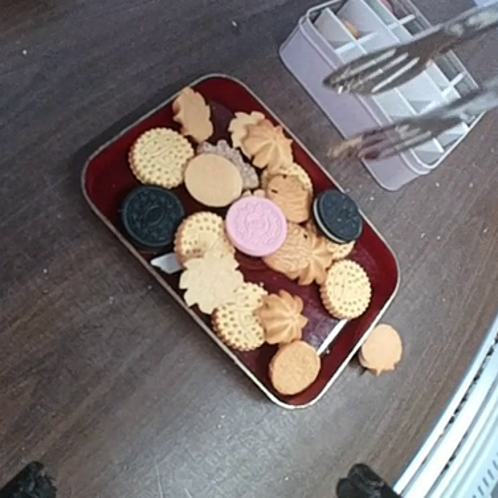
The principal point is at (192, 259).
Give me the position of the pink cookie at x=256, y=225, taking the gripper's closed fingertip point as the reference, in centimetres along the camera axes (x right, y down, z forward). (4.4, -7.7, 22.1)
